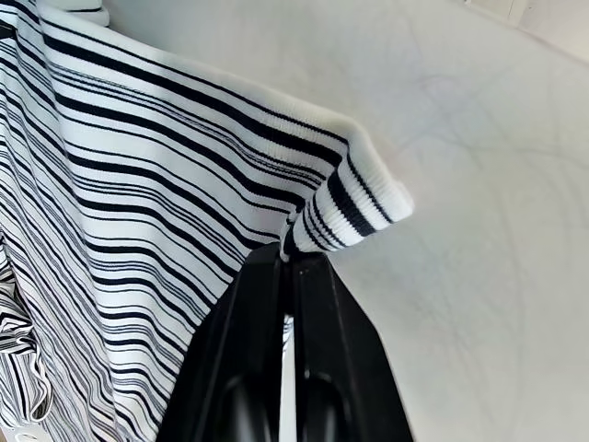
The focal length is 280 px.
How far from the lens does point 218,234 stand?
11.6cm

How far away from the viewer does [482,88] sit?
0.07 m

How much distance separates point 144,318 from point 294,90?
13.9 cm

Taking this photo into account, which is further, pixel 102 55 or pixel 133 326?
pixel 133 326

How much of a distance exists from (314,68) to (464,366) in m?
0.11

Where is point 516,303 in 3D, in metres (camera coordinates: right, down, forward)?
(0.066, 0.020, 0.083)

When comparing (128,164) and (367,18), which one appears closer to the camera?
(367,18)

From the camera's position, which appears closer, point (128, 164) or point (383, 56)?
point (383, 56)

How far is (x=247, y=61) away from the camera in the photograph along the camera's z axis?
0.10 meters

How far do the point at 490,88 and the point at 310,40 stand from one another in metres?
0.05

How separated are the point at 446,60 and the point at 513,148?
29 millimetres

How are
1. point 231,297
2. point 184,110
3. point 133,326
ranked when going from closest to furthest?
1. point 231,297
2. point 184,110
3. point 133,326

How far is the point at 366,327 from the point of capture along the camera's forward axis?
0.06 meters

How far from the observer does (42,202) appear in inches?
6.66

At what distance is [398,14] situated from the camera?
7.5cm

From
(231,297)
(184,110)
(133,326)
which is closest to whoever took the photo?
(231,297)

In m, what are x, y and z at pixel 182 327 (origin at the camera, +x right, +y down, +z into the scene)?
(-0.058, 0.046, 0.142)

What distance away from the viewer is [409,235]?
0.09 meters

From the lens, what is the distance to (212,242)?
0.393ft

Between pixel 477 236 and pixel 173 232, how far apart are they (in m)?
0.12

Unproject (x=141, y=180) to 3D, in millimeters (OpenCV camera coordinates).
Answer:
(-68, -25, 122)

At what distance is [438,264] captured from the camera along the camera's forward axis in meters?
0.09

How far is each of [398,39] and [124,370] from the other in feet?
0.69
